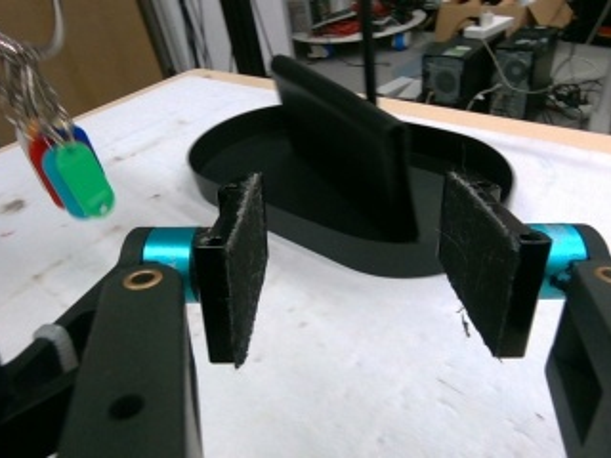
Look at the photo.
1. Between point (573, 62) and the stand seen at (239, 157), how far is it? Give it in inches.
91.4 inches
2. What is the true 3D distance from the tags seen at (73, 176) to the black upright block seen at (344, 134)? Give it in inches.
6.6 inches
3. Is it the case that the stand seen at (239, 157) lies farther from the camera than the black upright block seen at (344, 134)? Answer yes or no.
yes
4. How far back from the lens is the tags seen at (73, 176)? Give it in inches.
9.4 inches
5. Which of point (285, 241) and point (587, 245) is at the front, depth-wise?
point (587, 245)
6. Give me the range from the camera to point (512, 92). Give it in inches.
61.6 inches
